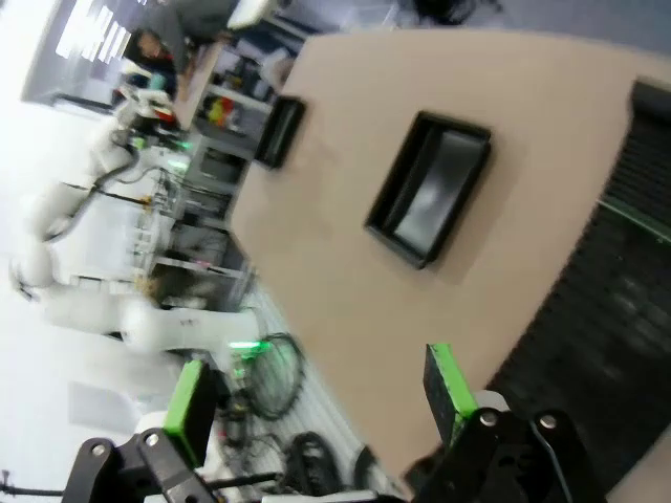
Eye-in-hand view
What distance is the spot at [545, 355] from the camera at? About 31.6 cm.
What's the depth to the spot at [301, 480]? About 73.2 cm.
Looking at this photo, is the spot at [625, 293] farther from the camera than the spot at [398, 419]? No.
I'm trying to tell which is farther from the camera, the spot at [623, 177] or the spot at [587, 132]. The spot at [587, 132].
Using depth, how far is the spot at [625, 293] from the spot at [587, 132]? About 18.0 cm.
